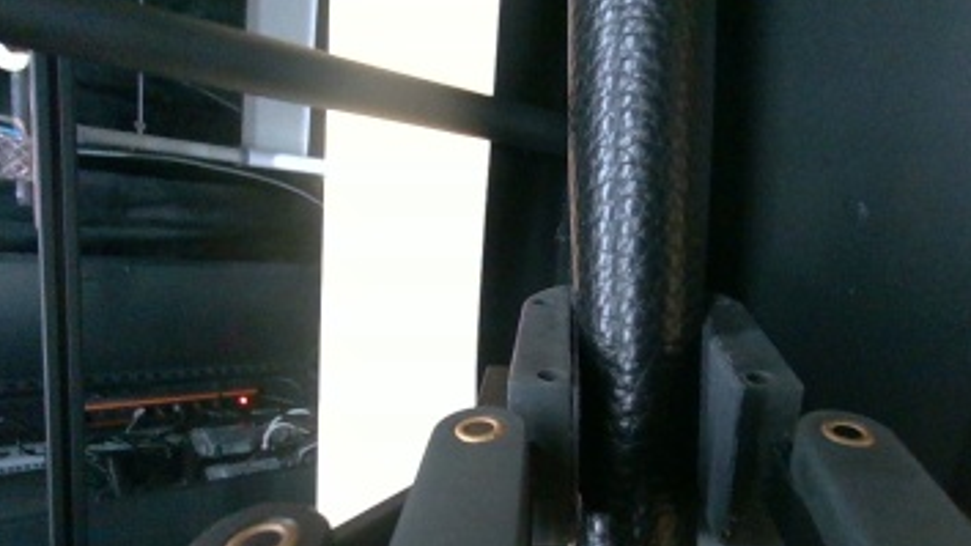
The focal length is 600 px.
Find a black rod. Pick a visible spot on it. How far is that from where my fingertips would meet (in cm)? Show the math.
Where the fingertips would meet: at (621, 344), depth: about 11.4 cm
Black rod: at (58, 20), depth: about 9.9 cm
Forward = object depth - fingertip depth = 9.9 - 11.4 = -1.5 cm
Right of the fingertips: about -9.5 cm
Down from the fingertips: about -5.5 cm
Straight-line distance = sqrt(forward^2 + right^2 + down^2) = sqrt((-1.5)^2 + (-9.5)^2 + (-5.5)^2) = 11.1 cm
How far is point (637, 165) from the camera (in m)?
0.091
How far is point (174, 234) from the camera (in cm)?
144.7
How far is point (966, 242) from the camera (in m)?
0.114
